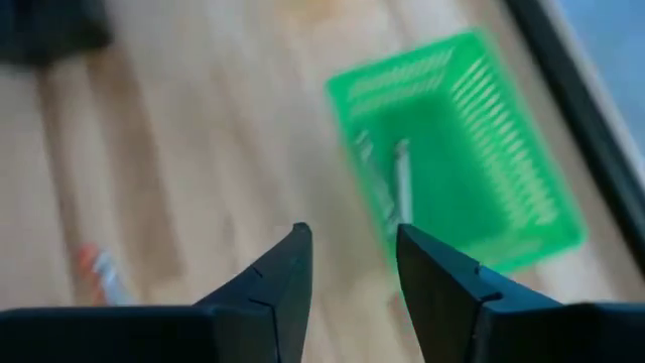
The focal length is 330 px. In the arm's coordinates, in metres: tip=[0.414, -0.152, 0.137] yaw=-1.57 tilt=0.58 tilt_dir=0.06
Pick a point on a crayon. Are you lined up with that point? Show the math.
Crayon: at (403, 182)
Going straight down, the gripper lands at: (349, 246)
Offset right in the picture ≈ 0.042 m
Offset up in the picture ≈ 0.048 m
Picture right, in the arm's axes = (cos(yaw), sin(yaw)) = (cos(-1.57), sin(-1.57)) = (0.001, -1.000)
Picture up, in the arm's axes = (-sin(yaw), cos(yaw)) = (1.000, 0.001)
Move = offset right * picture right + offset up * picture up = 0.042 * (0.001, -1.000) + 0.048 * (1.000, 0.001) = (0.048, -0.042) m
Target = tip + move = (0.414, -0.152) + (0.048, -0.042) = (0.462, -0.194) m
Length of the move = sqrt(0.048^2 + (-0.042)^2) = 0.064 m
Lined up (within 0.02 m)? 0.064 >= 0.02, so no
